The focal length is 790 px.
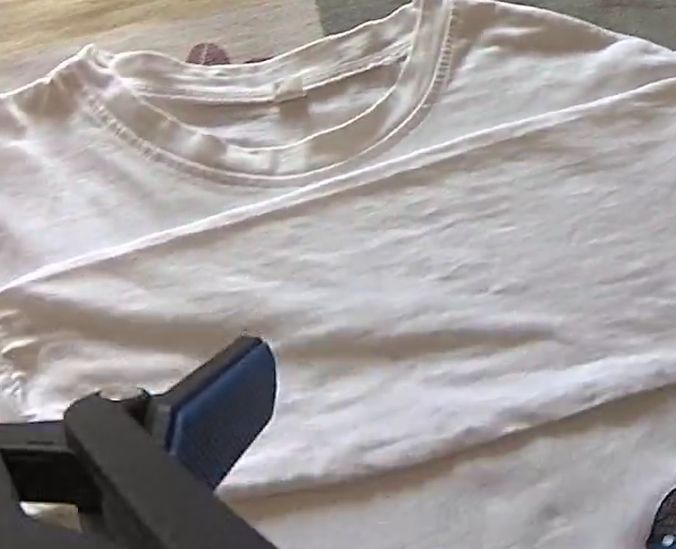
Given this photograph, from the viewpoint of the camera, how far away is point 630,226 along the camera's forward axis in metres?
0.35

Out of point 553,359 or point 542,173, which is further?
point 542,173

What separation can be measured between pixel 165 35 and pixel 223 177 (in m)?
0.09

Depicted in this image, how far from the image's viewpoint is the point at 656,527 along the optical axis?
0.29 metres

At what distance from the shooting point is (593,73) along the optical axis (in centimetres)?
38.5

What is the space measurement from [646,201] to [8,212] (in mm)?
295

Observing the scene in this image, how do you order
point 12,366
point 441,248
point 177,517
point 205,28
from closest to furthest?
point 177,517 → point 12,366 → point 441,248 → point 205,28

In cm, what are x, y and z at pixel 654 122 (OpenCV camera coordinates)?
(16.1, -7.6, 37.4)

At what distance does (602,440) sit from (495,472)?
0.05 m

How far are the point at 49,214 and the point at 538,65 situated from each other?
250 millimetres

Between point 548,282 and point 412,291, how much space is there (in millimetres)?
61

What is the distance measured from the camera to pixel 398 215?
343mm

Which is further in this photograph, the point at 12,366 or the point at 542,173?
the point at 542,173

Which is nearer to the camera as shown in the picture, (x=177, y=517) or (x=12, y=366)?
(x=177, y=517)

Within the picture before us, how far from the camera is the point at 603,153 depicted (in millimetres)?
365

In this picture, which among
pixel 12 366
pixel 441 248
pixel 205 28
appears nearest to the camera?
pixel 12 366

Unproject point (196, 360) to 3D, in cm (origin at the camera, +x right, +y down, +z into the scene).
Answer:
(-5.7, 3.5, 30.9)

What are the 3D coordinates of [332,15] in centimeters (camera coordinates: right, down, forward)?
(-0.5, -13.1, 38.6)

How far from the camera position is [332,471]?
29.3 cm

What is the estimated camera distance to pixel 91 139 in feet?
1.14

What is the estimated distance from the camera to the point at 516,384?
314 millimetres

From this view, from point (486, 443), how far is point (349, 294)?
3.22 inches

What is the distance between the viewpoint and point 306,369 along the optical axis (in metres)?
0.31
